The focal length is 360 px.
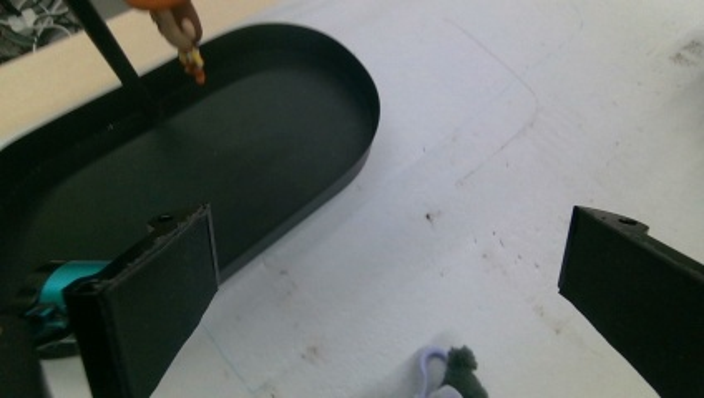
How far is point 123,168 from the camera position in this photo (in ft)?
0.859

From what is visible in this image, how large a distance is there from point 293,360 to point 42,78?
12.46 inches

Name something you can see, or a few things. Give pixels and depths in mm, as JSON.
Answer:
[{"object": "tray", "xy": [274, 140], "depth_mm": 284}, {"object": "white mat", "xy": [500, 166], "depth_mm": 298}]

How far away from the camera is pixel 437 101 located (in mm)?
315

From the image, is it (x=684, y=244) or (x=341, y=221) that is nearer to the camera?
(x=341, y=221)

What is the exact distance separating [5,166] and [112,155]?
0.192ft

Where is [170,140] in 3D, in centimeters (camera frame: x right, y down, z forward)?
(-13.9, -4.5, 27.4)

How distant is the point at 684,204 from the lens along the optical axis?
30.4cm

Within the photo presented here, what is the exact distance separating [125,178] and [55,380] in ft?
0.433

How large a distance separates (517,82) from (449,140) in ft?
0.325

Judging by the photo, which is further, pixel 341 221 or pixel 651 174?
pixel 651 174

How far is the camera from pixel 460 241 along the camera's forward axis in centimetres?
27.0

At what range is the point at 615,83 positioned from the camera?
1.138 feet

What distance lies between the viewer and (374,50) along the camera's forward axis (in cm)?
32.9

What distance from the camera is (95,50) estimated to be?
0.320m

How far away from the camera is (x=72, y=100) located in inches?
11.84

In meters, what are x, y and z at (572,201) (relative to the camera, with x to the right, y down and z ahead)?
(0.180, 0.002, 0.293)

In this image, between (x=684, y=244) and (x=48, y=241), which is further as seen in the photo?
(x=684, y=244)
